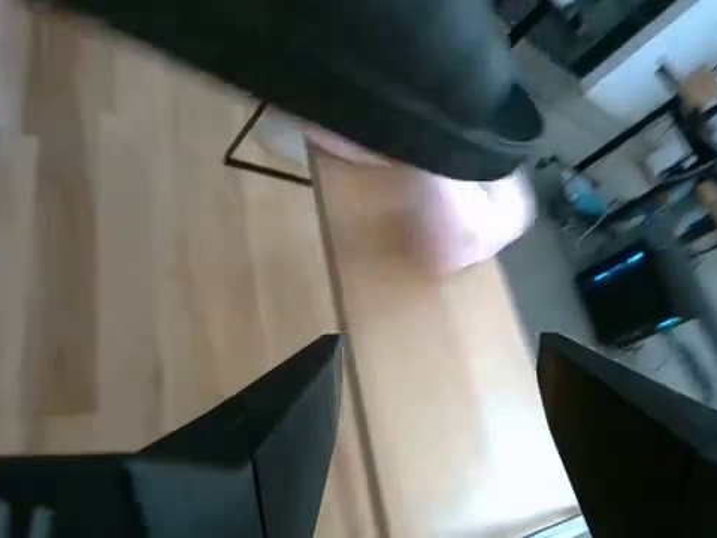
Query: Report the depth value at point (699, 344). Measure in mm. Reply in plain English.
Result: Seen from the camera, point (699, 344) lies at a depth of 2670 millimeters.
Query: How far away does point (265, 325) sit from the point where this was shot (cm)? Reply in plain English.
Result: The z-distance from the camera to point (265, 325) is 46.1 centimeters.
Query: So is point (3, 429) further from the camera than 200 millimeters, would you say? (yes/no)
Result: yes
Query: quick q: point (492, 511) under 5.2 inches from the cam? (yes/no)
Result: no
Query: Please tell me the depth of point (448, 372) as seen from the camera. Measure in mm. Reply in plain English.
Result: Relative to the camera, point (448, 372) sits at a depth of 351 millimeters.
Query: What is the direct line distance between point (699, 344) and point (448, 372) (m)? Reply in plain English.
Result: In the real scene, point (699, 344) and point (448, 372) are separated by 3.050 meters, point to point.
